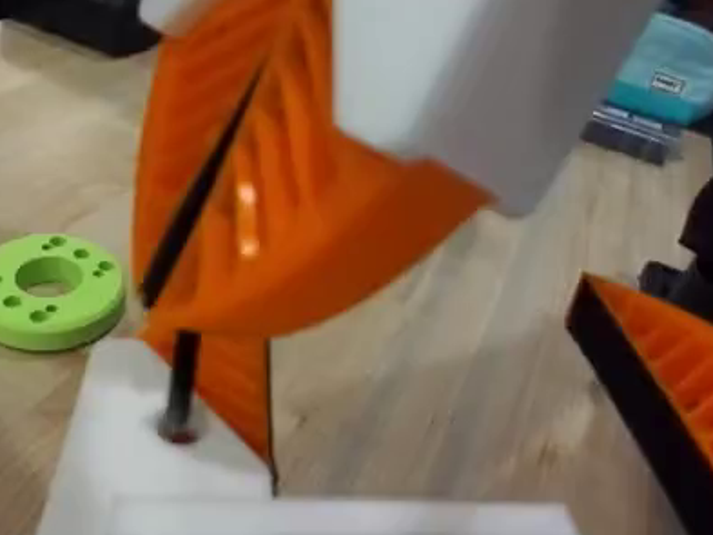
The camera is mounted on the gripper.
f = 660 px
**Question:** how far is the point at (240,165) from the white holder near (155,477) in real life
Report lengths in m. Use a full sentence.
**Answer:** The estimated distance from the point at (240,165) to the white holder near (155,477) is 0.059 m.

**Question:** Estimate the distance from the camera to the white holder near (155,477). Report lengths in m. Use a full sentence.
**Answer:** The camera sees the white holder near (155,477) at a depth of 0.109 m.

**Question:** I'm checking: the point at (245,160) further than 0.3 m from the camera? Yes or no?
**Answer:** no

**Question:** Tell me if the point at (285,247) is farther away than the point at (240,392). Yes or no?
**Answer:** no

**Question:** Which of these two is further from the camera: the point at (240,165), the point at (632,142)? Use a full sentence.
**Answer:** Of the two, the point at (240,165) and the point at (632,142), the farther is the point at (632,142).

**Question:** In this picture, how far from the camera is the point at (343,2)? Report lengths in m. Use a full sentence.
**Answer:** The distance between the camera and the point at (343,2) comes out to 0.102 m.

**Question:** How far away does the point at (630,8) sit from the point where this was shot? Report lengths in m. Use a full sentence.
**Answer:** From the lens, the point at (630,8) is about 0.109 m away.

